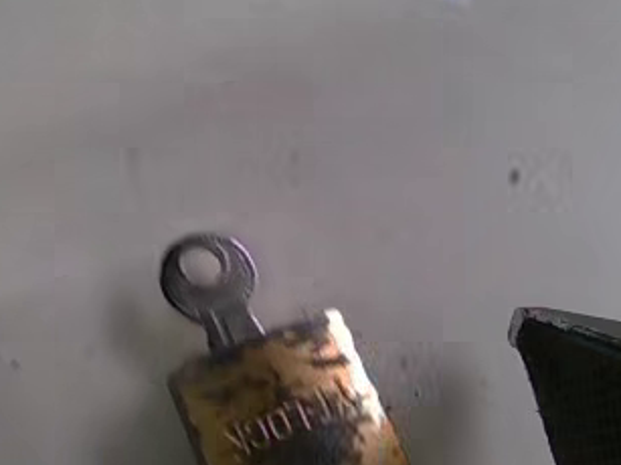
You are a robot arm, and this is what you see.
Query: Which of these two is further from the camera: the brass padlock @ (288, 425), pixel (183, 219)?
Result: pixel (183, 219)
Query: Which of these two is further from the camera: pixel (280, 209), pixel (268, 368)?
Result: pixel (280, 209)
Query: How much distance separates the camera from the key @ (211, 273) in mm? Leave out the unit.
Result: 110
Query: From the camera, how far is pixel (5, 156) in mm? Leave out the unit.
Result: 113
